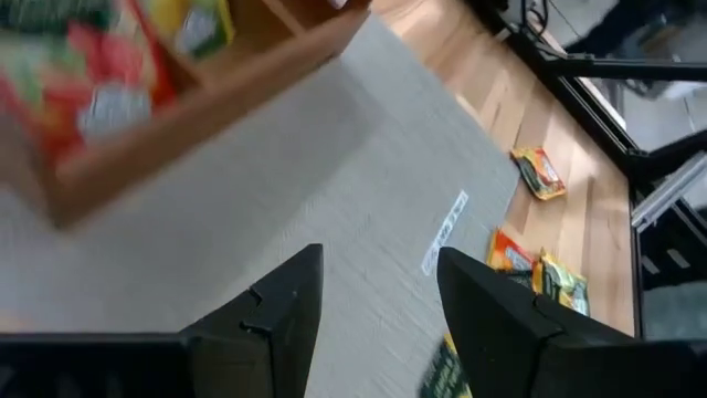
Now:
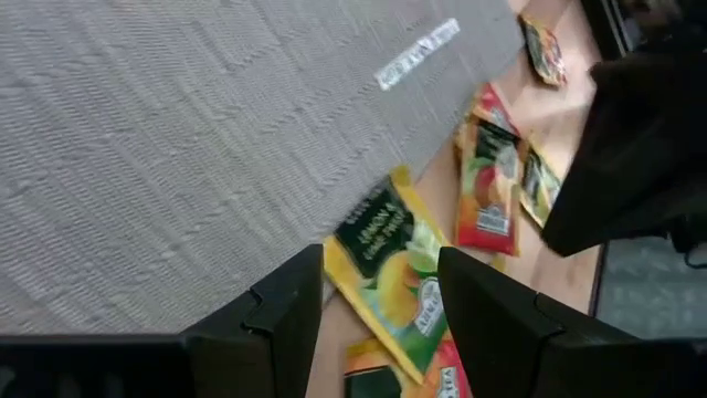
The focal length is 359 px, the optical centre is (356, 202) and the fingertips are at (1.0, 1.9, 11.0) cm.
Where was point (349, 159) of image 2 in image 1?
[417, 338]
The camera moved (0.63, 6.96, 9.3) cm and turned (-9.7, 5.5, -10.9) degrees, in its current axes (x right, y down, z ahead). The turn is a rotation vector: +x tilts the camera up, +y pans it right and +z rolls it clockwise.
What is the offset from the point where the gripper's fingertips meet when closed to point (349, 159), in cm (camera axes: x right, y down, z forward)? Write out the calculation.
Match in image 1: (417, 338)
Lens distortion: small
Without the rotation = (417, 338) rotated by (9.7, -5.5, 10.9) degrees = (360, 277)
Parallax in y = 277 - 159 = 118 px
Pixels from centre = 277 - 202 = 75 px
Depth = (focal length × move down - pixels from centre × move ahead) / parallax = (359 × 6.96 - 75 × 9.3) / 118 = (2498.64 - 697.5) / 118 = 1801.14 / 118 = 15.3 cm
Right of the camera = (x - centre x) × depth / focal length = (349 - 356) × 15.3 / 359 = -0.3 cm
Down from the camera = (y - centre y) × depth / focal length = (159 - 202) × 15.3 / 359 = -1.8 cm
From the fingertips = (right, down, depth) - fingertips = (-0.3, -1.8, 15.3) - (1.0, 1.9, 11.0) = (-1.3, -3.7, 4.3) cm
Between the fingers? no
